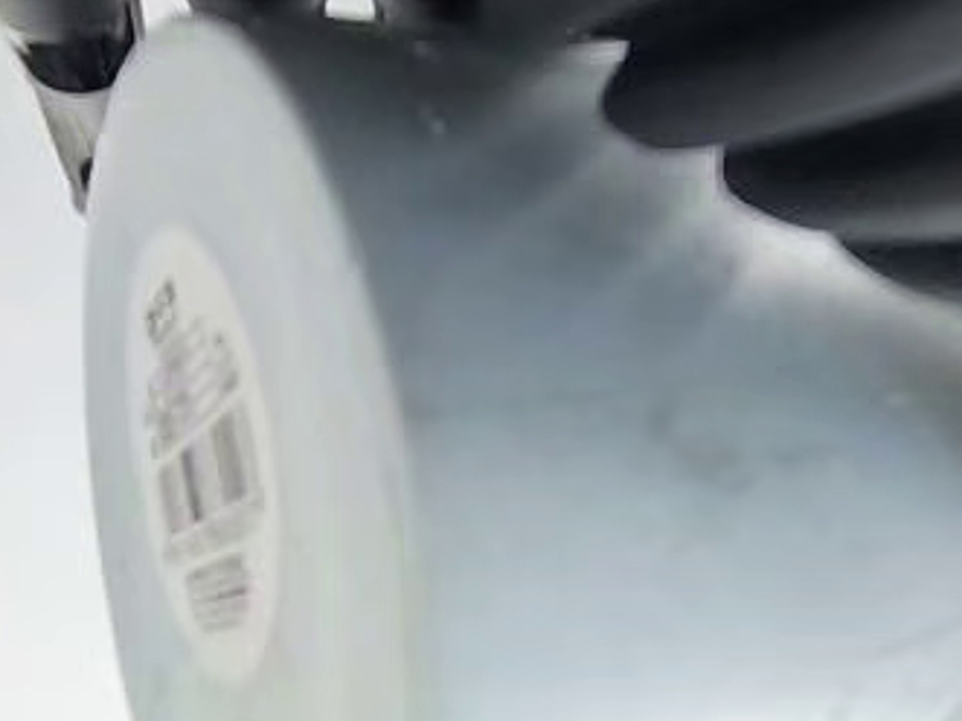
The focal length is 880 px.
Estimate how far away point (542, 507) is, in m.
0.067
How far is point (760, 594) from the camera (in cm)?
7.4
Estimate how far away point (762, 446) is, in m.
0.074
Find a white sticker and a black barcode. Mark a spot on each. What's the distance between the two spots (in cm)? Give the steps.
White sticker: pixel (201, 414), depth ≈ 8.2 cm
Black barcode: pixel (207, 478), depth ≈ 8.2 cm
Difference across the image ≈ 0.6 cm
Depth difference = 8.2 - 8.2 = 0.0 cm
Distance = √(difference across the image² + depth difference²) = √(0.6² + 0.0²) = 0.6 cm
